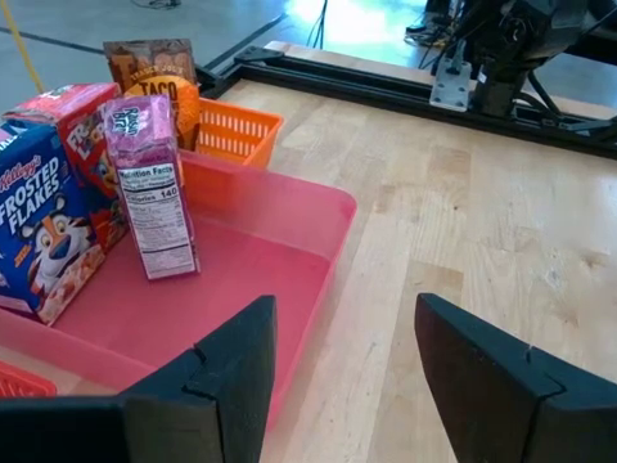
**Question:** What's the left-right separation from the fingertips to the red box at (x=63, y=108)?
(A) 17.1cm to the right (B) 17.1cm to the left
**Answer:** B

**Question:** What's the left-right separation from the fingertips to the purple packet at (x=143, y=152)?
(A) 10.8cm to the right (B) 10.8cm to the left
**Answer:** B

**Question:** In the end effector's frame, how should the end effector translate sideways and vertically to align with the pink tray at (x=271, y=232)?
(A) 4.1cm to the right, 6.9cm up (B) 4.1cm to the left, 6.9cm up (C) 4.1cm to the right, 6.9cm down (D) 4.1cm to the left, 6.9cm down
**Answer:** D

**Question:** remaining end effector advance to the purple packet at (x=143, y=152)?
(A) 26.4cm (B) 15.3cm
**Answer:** B

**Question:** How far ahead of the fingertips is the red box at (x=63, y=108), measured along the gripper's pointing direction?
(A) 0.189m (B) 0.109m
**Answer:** A

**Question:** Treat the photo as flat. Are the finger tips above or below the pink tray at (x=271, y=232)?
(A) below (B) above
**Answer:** A

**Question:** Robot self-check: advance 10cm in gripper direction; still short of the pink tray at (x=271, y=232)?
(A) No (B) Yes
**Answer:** B

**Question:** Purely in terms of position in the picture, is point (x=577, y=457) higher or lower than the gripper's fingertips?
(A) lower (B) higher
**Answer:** A

